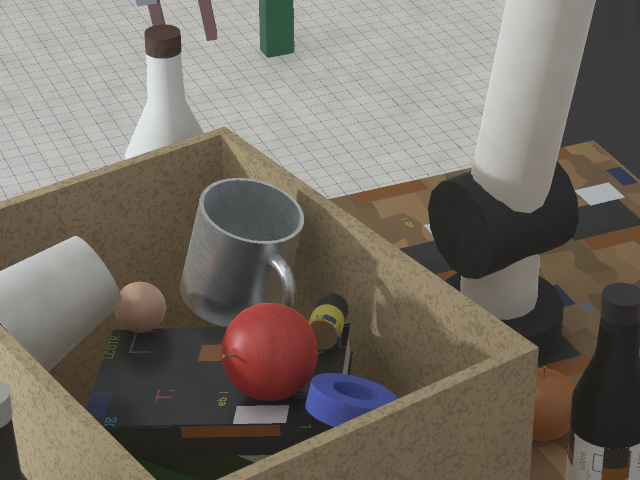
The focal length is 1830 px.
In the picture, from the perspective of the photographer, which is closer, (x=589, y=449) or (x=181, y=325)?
(x=589, y=449)

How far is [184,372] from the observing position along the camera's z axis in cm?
137.3

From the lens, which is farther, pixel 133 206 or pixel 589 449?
pixel 133 206

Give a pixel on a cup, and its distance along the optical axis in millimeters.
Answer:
(56, 299), 1314 millimeters

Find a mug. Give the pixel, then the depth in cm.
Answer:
[236,262], 139.4 cm

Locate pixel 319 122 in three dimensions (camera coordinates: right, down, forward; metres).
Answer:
(-0.001, -0.226, 3.527)

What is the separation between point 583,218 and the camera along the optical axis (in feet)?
6.04

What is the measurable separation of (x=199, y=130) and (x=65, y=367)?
231mm

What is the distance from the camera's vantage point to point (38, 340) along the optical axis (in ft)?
4.28

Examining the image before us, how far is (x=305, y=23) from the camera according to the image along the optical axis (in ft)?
12.81

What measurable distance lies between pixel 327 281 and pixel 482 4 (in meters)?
2.60

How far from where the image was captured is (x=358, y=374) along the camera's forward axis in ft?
4.83

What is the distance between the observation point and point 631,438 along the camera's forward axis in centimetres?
134.1

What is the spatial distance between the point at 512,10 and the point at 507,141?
12.0 cm

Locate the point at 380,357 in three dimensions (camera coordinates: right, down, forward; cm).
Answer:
(4.7, 9.2, 143.4)

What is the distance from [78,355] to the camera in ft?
5.08

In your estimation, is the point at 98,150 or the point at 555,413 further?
the point at 98,150

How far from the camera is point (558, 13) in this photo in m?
1.43

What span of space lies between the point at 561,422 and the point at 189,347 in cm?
32.4
